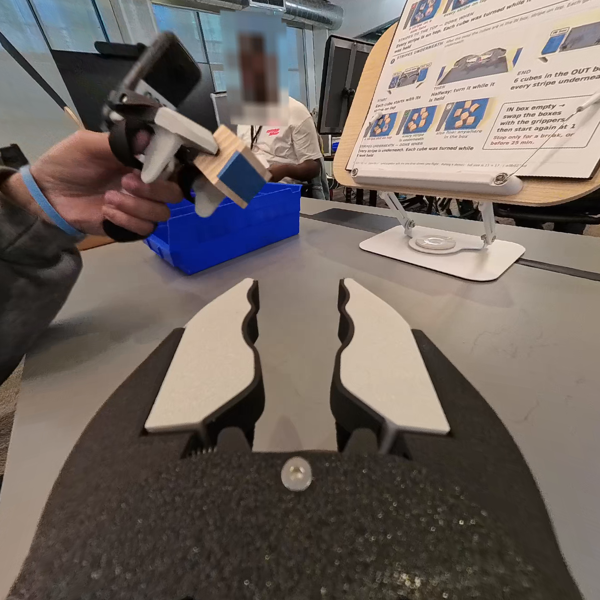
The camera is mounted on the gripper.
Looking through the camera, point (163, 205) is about 26 cm away.
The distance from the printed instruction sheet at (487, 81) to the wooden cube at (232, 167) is 31 cm.
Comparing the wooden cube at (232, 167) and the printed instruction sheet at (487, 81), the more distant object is the printed instruction sheet.
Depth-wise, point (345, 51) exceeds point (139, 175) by 77 cm.
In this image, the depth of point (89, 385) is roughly 25 cm.
